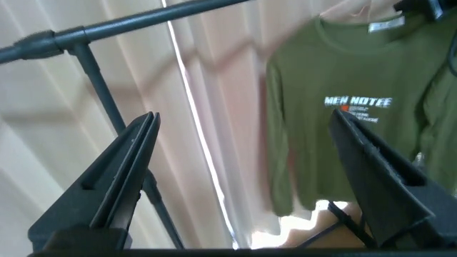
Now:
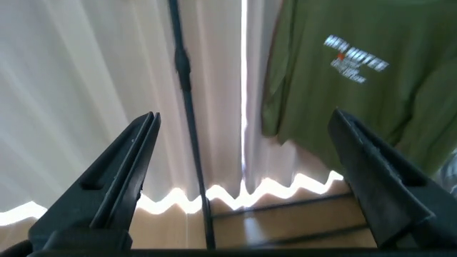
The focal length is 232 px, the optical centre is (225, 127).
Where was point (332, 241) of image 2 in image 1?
out of view
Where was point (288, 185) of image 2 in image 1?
[279, 233]
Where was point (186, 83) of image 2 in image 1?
[154, 193]
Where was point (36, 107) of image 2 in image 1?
out of view
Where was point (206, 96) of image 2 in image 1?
[175, 181]
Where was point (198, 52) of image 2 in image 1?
[157, 146]
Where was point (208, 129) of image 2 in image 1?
[186, 209]
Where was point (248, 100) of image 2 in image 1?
[217, 172]
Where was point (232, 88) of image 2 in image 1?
[199, 167]
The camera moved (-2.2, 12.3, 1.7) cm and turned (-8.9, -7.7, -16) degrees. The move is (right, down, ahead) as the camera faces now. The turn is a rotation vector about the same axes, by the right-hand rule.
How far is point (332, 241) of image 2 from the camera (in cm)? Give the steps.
Match in image 1: out of view, so can't triangulate
Estimated depth ≈ 98.6 cm
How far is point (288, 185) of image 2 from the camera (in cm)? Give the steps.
Match in image 1: (279, 233)
Lens distortion: small
With the camera's turn undone = (279, 233) rotated by (8.9, 7.7, 16) degrees = (282, 209)
Shift in y = 209 - 185 = 24 px
Pixels from centre = 209 - 127 = 82 px
Depth = (focal length × move down - pixels from centre × move ahead) / shift = (232 × 12.3 - 82 × 1.7) / 24 = (2853.6 - 139.4) / 24 = 2714.2 / 24 = 113.1 cm
